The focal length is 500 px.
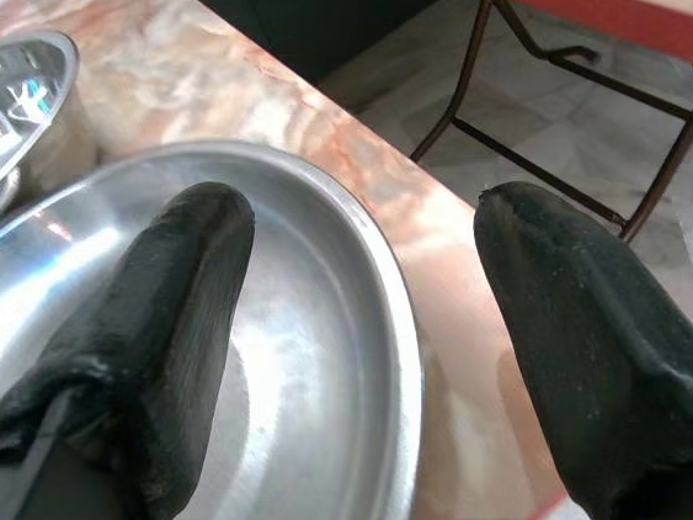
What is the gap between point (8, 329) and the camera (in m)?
0.18

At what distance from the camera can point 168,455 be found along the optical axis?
64mm

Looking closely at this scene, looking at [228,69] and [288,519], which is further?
[228,69]

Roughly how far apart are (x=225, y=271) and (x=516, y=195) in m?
0.05

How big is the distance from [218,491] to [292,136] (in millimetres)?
145

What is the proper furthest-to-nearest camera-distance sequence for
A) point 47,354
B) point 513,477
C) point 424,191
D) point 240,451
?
point 424,191 → point 240,451 → point 513,477 → point 47,354

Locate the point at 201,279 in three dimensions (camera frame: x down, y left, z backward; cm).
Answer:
(0.3, 2.0, -6.7)

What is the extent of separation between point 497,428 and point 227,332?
7.6cm

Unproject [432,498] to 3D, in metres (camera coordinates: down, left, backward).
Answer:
(0.058, -0.021, -0.120)

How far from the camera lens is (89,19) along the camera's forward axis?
36.9 centimetres

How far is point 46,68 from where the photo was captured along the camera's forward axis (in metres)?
0.24

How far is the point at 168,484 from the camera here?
66 mm

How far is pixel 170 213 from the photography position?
77 mm

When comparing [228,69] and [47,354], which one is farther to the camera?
[228,69]

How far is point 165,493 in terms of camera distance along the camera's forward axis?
0.07 meters

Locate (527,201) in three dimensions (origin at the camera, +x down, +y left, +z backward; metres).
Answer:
(-0.009, -0.029, -0.080)

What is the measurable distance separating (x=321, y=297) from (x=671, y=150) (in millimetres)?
911

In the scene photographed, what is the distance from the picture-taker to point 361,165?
0.647ft

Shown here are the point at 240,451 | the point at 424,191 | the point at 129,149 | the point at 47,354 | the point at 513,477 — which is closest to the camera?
the point at 47,354

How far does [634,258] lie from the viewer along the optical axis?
65mm

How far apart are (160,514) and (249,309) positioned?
0.323 feet

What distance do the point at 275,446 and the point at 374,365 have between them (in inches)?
1.53

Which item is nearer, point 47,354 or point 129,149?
point 47,354
